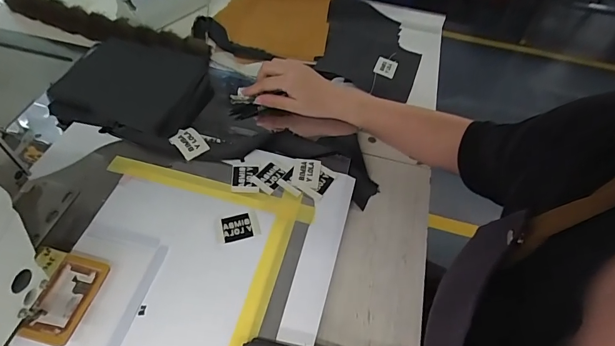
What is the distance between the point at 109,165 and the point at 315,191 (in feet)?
0.863

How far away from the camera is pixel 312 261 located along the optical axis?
437mm

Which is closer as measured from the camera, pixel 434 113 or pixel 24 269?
pixel 24 269

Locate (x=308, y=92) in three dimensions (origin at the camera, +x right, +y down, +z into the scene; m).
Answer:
(0.001, -0.115, 0.545)

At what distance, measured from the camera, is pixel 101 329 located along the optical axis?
36.8 centimetres

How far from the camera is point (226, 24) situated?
851 mm

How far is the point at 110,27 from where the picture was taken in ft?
2.092

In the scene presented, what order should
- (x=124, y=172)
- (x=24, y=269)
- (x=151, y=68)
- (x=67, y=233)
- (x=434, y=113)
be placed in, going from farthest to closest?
(x=151, y=68), (x=434, y=113), (x=124, y=172), (x=67, y=233), (x=24, y=269)

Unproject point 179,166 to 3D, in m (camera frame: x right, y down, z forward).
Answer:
(-0.165, -0.008, 0.493)

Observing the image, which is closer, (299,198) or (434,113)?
(299,198)

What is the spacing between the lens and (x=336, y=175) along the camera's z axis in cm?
50.4

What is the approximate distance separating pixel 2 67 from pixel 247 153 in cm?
47.2

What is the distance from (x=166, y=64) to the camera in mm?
599

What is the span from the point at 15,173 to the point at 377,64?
56.2 centimetres

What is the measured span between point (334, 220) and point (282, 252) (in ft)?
0.251

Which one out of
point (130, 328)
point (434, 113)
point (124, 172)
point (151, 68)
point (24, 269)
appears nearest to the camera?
point (24, 269)

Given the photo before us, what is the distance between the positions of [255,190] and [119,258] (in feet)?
0.550

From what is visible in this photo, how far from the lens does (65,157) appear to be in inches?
19.30

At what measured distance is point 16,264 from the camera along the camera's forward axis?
277 mm

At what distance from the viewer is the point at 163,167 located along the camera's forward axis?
48.6 centimetres

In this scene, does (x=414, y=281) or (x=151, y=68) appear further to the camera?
(x=151, y=68)

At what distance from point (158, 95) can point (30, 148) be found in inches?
42.48

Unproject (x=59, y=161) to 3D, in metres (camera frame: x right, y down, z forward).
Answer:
(-0.316, -0.015, 0.487)
